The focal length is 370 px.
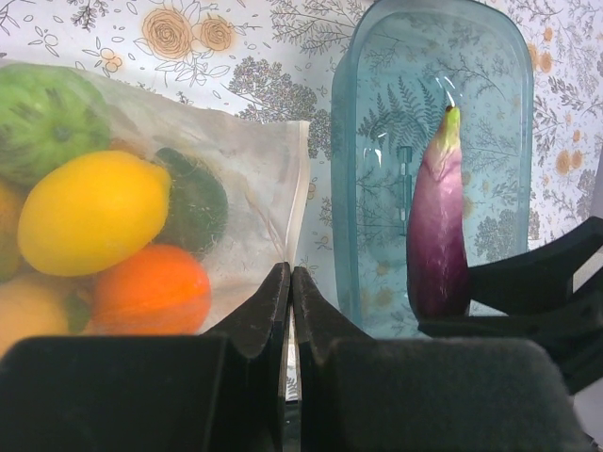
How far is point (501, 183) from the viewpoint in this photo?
52.3 cm

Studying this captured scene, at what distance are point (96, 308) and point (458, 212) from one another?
0.260 m

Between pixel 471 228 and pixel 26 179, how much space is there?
1.629 feet

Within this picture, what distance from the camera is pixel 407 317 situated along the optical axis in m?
0.467

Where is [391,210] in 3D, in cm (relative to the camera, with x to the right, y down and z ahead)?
(11.4, -2.2, 43.4)

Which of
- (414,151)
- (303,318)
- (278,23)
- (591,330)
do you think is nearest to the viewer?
(303,318)

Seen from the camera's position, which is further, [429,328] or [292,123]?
[292,123]

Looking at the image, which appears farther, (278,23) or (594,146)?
(594,146)

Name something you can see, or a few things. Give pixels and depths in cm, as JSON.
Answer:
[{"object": "yellow citrus", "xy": [90, 213], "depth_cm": 20.9}]

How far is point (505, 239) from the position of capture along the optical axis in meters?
0.543

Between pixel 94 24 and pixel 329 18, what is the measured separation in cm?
21.5

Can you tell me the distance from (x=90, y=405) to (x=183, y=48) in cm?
33.5

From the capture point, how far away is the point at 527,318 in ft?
0.748

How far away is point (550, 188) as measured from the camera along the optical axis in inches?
22.94

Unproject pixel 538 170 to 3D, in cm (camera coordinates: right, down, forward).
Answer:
(37.6, -9.0, 56.2)

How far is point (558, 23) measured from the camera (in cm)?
54.1

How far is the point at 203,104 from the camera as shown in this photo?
12.70 inches

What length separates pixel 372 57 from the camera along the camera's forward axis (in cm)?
39.7
